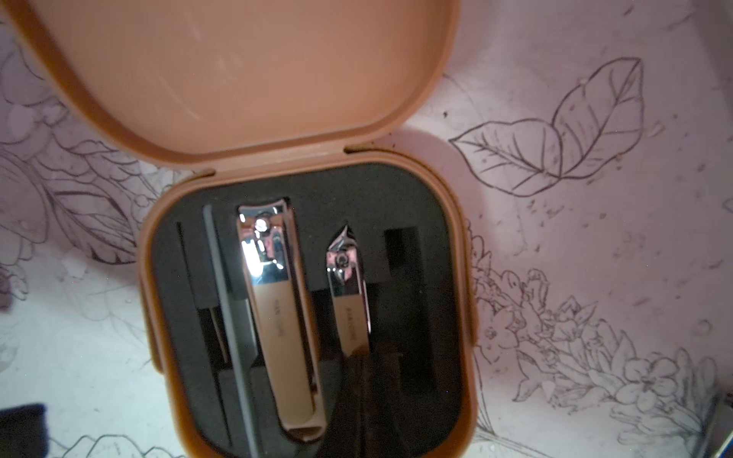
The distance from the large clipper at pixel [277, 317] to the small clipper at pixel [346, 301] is 2.3 centimeters.
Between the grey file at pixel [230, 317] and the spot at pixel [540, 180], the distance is 11.8 centimeters.
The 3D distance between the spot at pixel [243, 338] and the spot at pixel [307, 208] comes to 4.9 centimeters.
